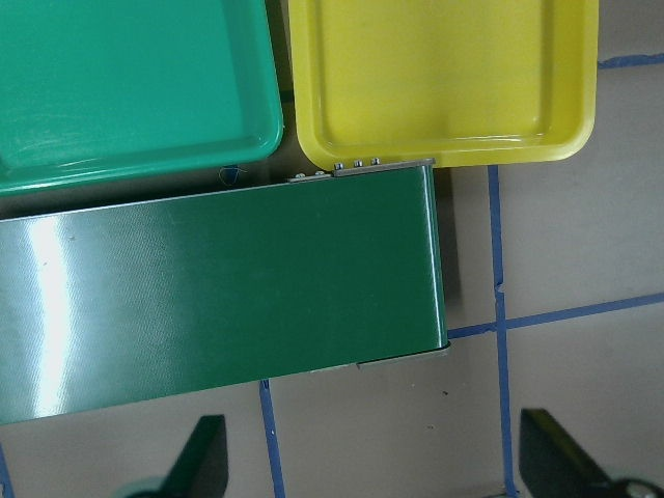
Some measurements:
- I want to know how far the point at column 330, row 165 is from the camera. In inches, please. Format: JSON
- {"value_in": 15.7}
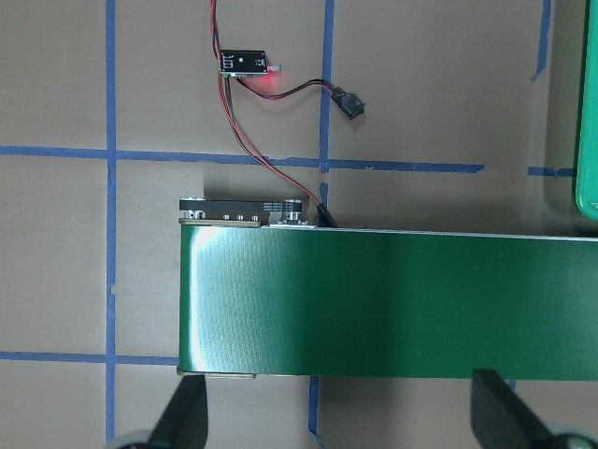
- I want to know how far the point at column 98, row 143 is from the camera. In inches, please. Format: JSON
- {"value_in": 19.3}
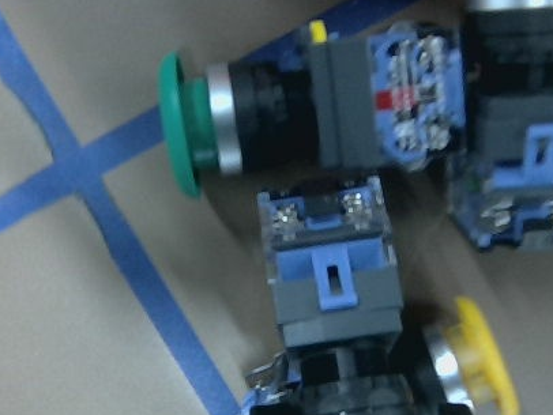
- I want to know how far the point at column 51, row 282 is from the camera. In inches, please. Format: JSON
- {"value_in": 8.2}
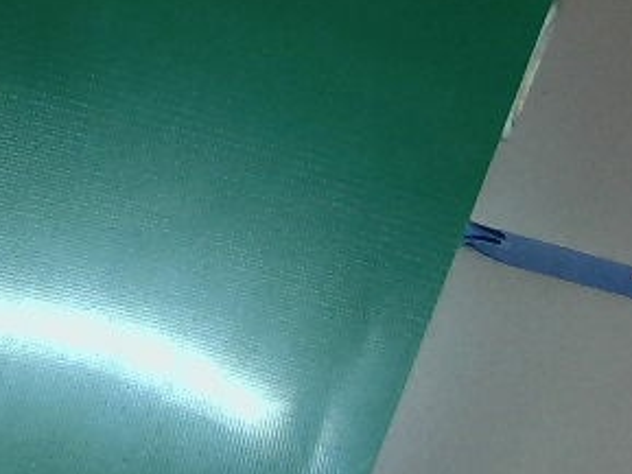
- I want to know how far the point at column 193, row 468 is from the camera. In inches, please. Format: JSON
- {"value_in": 9.8}
